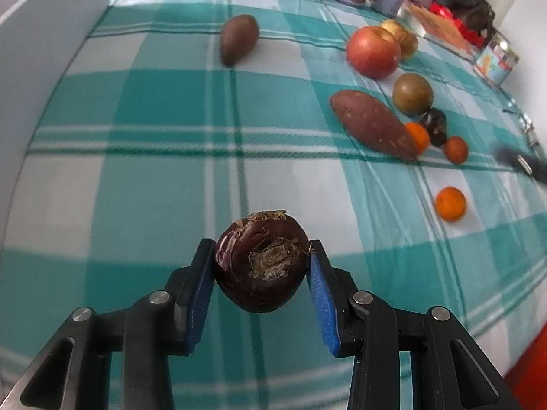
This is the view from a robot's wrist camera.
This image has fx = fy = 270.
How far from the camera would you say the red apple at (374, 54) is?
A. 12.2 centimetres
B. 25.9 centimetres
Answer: B
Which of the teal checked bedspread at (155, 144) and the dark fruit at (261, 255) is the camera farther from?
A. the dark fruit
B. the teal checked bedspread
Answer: B
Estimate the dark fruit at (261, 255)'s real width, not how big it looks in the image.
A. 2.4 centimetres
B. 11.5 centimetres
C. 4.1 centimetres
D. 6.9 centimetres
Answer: C
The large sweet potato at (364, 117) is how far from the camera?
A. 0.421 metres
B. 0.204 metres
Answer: B
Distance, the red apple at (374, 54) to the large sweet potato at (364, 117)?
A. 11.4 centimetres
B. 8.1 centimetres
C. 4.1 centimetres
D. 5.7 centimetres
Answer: A
